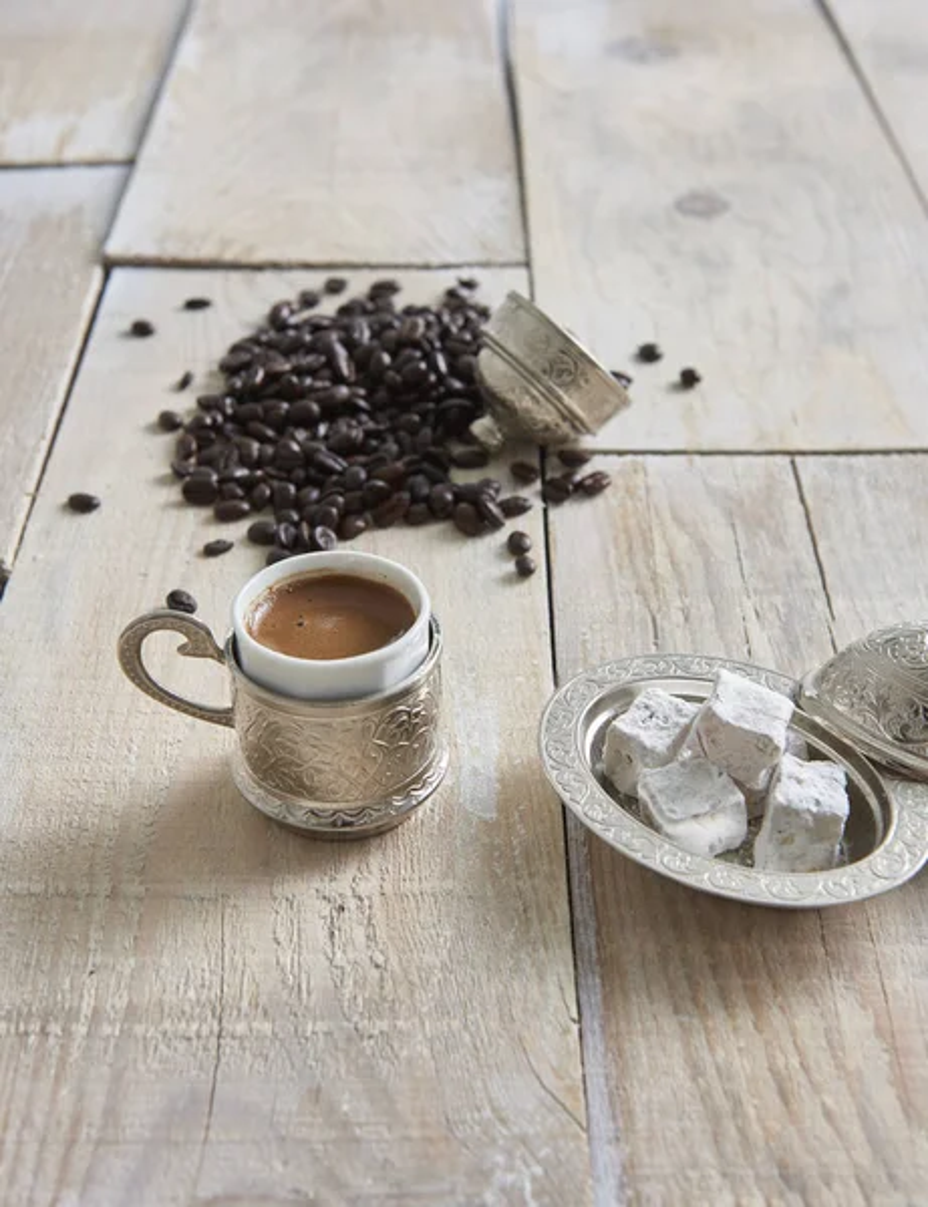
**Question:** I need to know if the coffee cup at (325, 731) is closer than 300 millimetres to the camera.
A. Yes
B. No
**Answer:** B. No

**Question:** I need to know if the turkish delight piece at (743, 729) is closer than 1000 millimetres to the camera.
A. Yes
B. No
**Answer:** A. Yes

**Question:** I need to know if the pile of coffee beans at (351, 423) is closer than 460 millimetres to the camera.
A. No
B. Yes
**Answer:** A. No

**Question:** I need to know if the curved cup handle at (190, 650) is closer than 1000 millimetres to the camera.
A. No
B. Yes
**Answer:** B. Yes

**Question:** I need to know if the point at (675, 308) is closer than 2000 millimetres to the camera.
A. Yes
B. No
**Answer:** A. Yes

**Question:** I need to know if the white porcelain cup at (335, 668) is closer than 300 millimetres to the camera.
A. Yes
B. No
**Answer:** B. No

